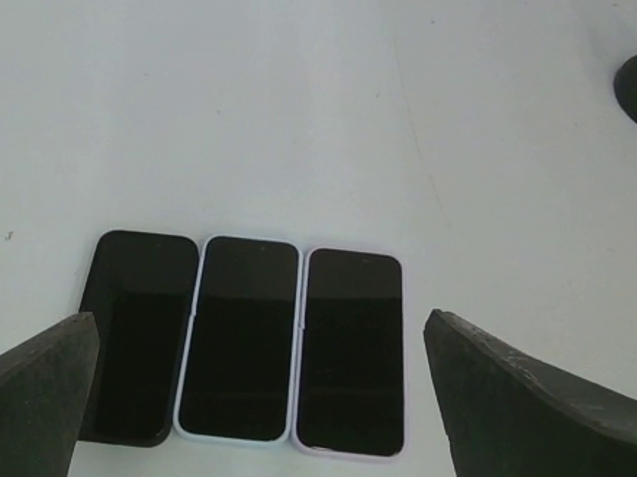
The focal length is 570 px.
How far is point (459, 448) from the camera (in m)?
0.12
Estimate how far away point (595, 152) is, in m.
0.50
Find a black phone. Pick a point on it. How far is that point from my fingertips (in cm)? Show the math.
Where the fingertips would meet: pixel (260, 315), depth ≈ 14.9 cm
Black phone: pixel (138, 293), depth ≈ 40.3 cm
Ahead = object depth − fingertip depth = 40.3 − 14.9 = 25.4 cm
Right of the fingertips ≈ -9.0 cm
Down from the fingertips ≈ 1.4 cm
Distance = √(ahead² + right² + down²) = √(25.4² + (-9.0)² + 1.4²) = 27.0 cm
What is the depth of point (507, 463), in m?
0.10
